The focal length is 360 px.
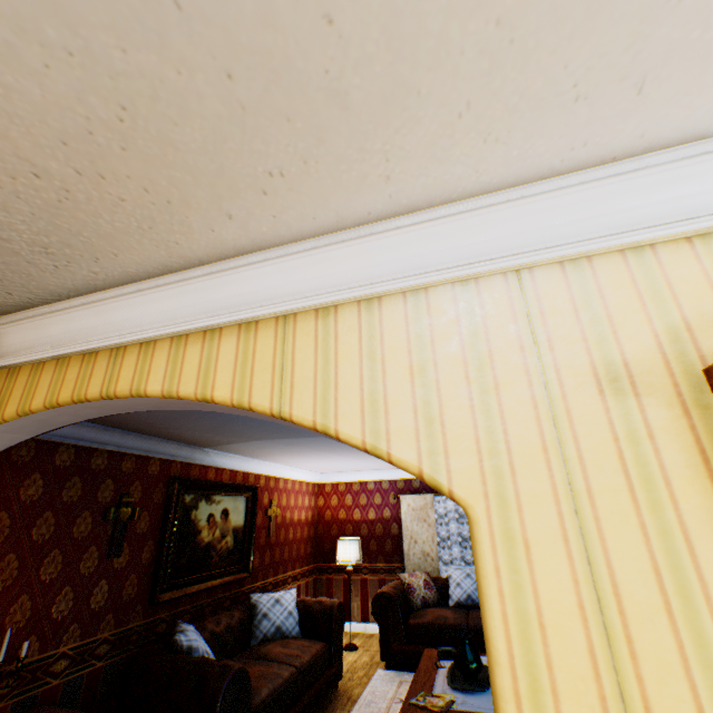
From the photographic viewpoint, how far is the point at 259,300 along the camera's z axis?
1.34 metres

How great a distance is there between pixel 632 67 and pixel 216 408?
5.22 ft

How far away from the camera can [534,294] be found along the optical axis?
42.4 inches

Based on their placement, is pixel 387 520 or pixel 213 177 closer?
pixel 213 177

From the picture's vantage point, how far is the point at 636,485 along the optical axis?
830 millimetres

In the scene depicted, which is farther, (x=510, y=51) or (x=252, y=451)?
(x=252, y=451)

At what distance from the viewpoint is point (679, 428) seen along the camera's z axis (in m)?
0.85

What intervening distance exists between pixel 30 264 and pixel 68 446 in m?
2.93

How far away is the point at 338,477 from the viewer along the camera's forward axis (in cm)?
875

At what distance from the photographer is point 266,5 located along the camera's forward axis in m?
0.69

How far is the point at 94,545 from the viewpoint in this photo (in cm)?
360

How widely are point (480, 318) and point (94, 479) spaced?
14.0 ft

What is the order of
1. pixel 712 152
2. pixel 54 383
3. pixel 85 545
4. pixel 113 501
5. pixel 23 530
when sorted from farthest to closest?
pixel 113 501
pixel 85 545
pixel 23 530
pixel 54 383
pixel 712 152

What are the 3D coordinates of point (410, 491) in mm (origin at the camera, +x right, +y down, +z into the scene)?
(1239, 3103, 8172)

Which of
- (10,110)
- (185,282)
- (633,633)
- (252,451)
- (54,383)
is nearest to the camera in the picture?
(633,633)

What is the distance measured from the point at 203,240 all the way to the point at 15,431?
1442mm

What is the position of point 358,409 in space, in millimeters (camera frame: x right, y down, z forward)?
(5, 165, 1109)

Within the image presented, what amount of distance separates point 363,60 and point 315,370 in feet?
2.72

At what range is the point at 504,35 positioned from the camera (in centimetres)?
74

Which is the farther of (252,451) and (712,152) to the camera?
(252,451)

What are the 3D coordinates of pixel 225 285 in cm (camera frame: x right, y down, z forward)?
(-51, -28, 139)

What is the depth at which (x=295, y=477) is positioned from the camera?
25.4 ft

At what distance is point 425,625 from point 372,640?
190 cm
